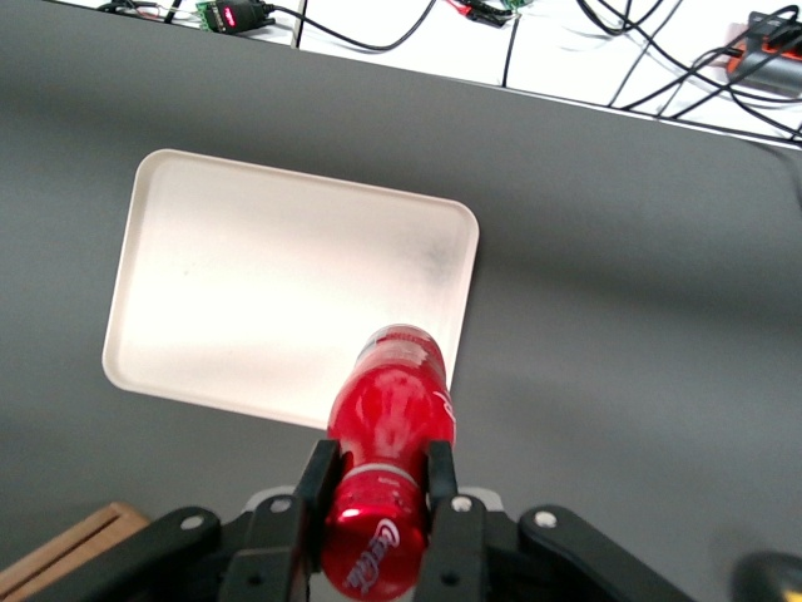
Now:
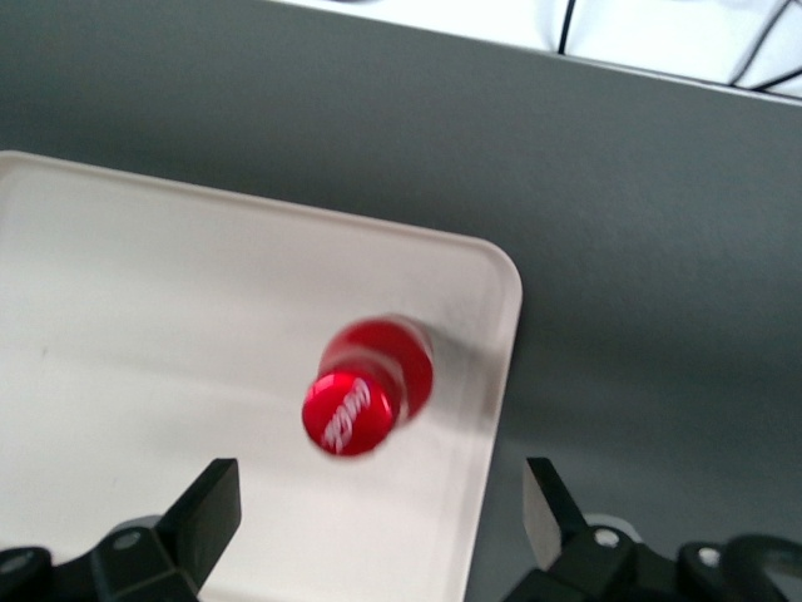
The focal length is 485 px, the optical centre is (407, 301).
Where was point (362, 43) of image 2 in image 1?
[381, 80]
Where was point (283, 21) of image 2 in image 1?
[332, 67]
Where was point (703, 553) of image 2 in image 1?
on the gripper
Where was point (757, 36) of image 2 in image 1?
[623, 76]
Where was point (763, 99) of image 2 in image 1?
[627, 115]
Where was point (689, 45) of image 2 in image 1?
[582, 81]
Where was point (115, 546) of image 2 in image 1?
on the gripper
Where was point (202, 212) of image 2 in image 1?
[283, 185]
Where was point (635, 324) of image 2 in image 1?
[548, 252]
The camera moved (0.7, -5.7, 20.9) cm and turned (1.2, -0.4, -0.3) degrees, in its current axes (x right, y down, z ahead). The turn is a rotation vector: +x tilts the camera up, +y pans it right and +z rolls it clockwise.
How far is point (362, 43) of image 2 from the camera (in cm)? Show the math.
In image 1: (381, 80)
Lens distortion: small
With the camera's turn undone = (381, 80) rotated by (-1.2, 0.4, 0.3) degrees = (386, 92)
Disparity in y = 92 - 43 = 49 px
Pixels from centre = 92 - 301 = -209 px
Depth = (focal length * move down - pixels from centre * move ahead) / disparity = (485 * (-5.7) - (-209) * 20.9) / 49 = (-2764.5 - (-4368.1)) / 49 = 1603.6 / 49 = 32.7 cm
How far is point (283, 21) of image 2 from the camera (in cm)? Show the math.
In image 1: (332, 67)
Lens distortion: small
With the camera's turn undone = (332, 67) rotated by (-1.2, 0.4, 0.3) degrees = (337, 79)
Disparity in y = 79 - 21 = 58 px
Pixels from centre = 79 - 301 = -222 px
Depth = (focal length * move down - pixels from centre * move ahead) / disparity = (485 * (-5.7) - (-222) * 20.9) / 58 = (-2764.5 - (-4639.8)) / 58 = 1875.3 / 58 = 32.3 cm
